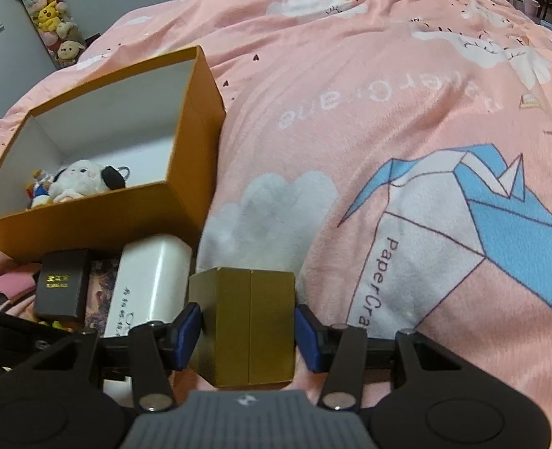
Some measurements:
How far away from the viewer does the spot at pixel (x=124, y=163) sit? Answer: Approximately 39.5 centimetres.
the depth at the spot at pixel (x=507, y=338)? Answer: Approximately 8.0 centimetres.
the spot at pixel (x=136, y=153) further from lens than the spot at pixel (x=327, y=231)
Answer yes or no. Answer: Yes.
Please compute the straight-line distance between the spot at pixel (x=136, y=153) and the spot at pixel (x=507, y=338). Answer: Approximately 44.2 centimetres.
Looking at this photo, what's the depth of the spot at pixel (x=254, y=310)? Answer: Approximately 12.9 centimetres.
